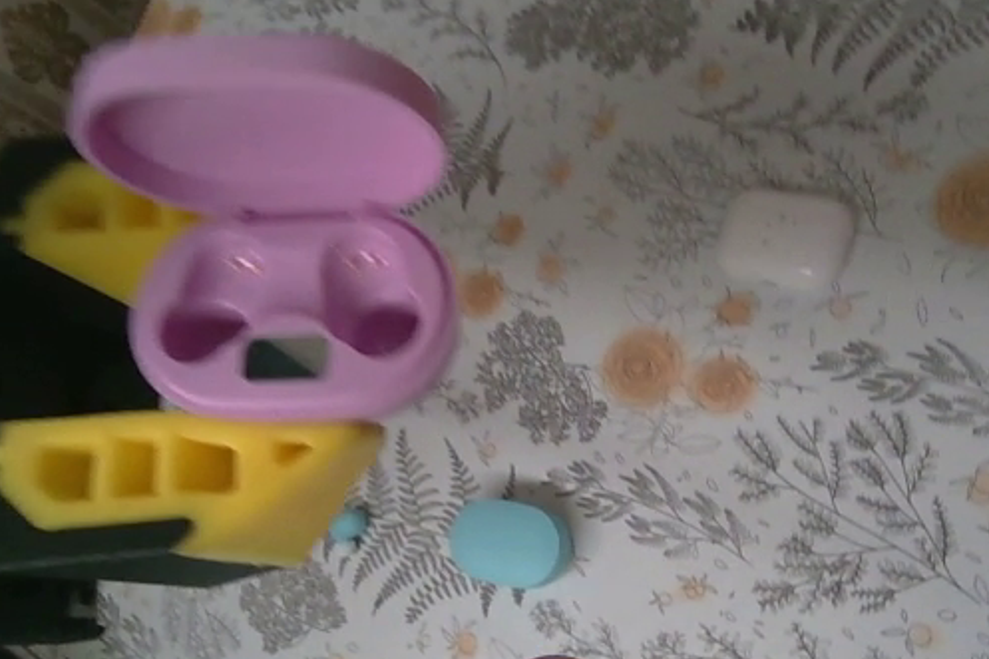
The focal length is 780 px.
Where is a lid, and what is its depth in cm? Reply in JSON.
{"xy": [281, 124], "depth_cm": 13.4}
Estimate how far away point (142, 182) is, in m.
0.136
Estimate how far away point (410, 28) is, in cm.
50.3
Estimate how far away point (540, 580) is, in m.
0.366
